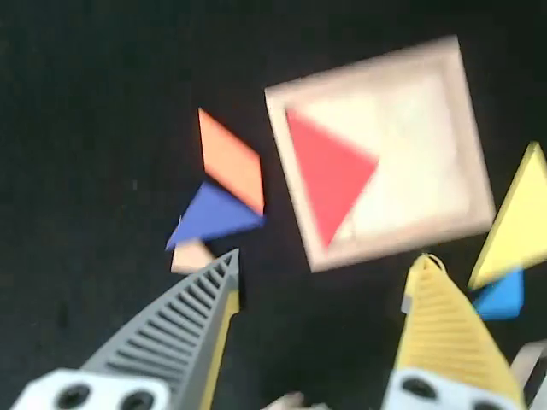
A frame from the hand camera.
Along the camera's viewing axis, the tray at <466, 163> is 25.4 cm out.
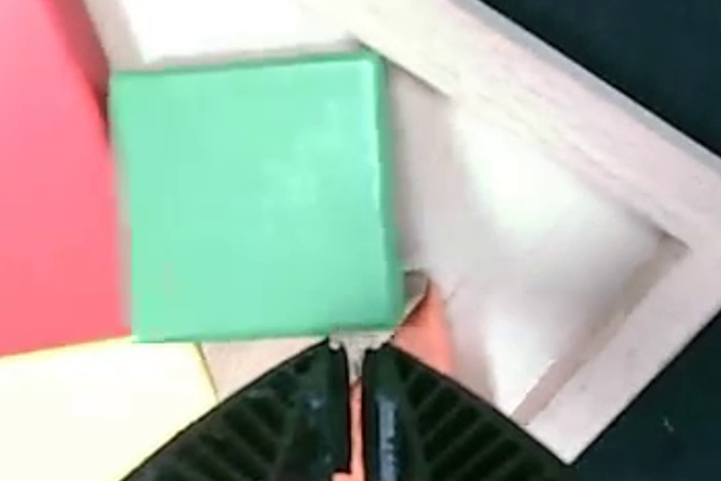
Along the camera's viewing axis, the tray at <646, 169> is 12.7 cm out.
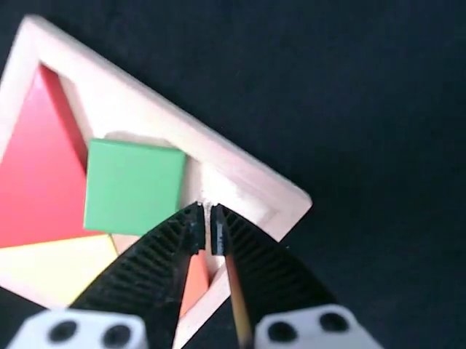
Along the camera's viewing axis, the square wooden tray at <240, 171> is 13.2 cm out.
